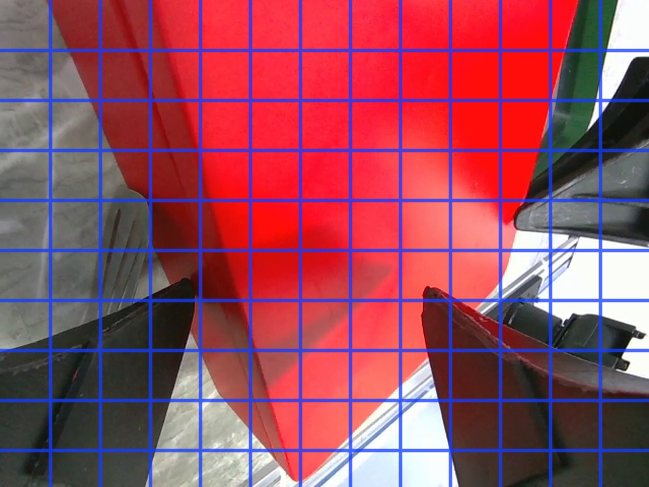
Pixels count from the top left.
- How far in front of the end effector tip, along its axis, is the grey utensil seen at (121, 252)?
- Roughly 10 mm.
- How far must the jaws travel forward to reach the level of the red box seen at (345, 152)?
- Roughly 11 mm.
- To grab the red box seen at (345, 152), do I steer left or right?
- Right.
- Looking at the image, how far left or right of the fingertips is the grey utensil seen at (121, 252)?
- Left 70 mm.
